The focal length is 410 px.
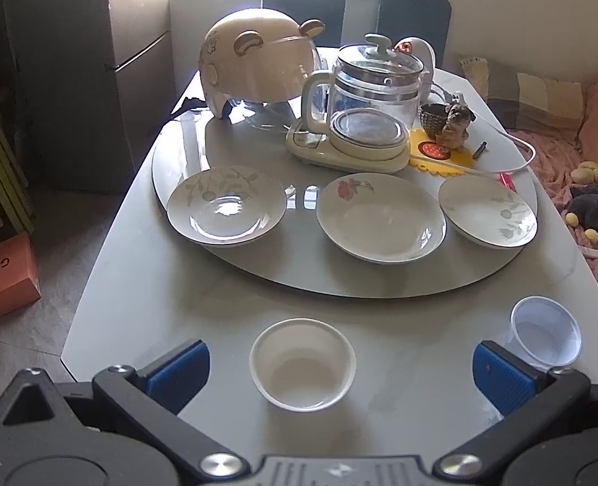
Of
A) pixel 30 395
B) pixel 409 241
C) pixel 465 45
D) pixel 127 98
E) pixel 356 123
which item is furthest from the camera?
pixel 465 45

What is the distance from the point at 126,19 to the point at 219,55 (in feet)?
3.198

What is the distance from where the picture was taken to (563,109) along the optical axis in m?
1.708

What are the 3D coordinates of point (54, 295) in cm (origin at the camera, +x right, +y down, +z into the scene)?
(-103.1, 20.7, 148.6)

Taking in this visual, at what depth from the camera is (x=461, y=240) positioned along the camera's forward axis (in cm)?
63.5

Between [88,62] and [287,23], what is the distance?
1.071 m

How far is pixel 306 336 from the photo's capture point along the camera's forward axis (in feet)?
1.645

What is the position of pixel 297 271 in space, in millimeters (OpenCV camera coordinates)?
(-3, 40, 578)

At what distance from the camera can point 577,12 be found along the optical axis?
4.928ft

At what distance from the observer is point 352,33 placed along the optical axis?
69.67 inches

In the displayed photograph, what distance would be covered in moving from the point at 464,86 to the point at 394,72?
71.9 cm

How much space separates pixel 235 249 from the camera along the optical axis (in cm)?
60.3

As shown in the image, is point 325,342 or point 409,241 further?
point 409,241

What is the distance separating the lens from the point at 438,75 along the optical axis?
1.212 m

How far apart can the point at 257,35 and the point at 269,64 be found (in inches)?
2.50

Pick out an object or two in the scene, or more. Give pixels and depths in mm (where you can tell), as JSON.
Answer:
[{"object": "glass kettle", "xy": [375, 87]}, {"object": "grey glass turntable", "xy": [292, 259]}, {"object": "white bowl", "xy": [302, 371], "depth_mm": 486}]

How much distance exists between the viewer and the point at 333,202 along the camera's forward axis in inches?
25.33
